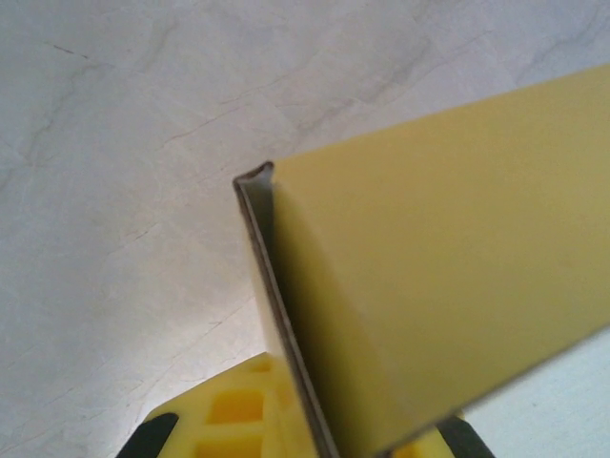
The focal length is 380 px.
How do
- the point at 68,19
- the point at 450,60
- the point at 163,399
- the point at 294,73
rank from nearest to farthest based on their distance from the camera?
the point at 68,19 < the point at 163,399 < the point at 294,73 < the point at 450,60

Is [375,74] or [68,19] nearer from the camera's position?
[68,19]

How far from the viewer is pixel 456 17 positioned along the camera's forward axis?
0.34 meters

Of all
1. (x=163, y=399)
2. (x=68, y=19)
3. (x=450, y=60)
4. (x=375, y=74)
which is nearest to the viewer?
(x=68, y=19)

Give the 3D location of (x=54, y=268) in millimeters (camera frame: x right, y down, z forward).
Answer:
(-145, 23, 219)

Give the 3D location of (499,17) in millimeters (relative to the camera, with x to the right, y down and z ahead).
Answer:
(196, -208, 363)

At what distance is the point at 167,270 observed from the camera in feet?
0.81

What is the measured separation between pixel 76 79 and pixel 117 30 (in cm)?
4.0

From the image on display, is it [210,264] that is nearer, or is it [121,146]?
[121,146]

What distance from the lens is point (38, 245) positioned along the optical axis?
0.21 m

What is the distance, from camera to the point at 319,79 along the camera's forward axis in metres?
0.28

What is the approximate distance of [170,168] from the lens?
0.798 feet

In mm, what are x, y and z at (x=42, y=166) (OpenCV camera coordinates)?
(-148, -37, 213)

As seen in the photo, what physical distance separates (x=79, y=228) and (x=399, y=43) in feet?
0.93

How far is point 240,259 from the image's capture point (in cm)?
26.7

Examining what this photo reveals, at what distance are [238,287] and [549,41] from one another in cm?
41.5

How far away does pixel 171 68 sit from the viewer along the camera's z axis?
0.24 metres

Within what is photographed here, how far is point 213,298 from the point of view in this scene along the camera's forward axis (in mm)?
260

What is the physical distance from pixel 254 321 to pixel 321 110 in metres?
0.17

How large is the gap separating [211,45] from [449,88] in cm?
21.7

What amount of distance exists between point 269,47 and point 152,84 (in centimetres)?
8.6

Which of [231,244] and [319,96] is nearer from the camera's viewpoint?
[231,244]

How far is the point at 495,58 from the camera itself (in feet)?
1.19
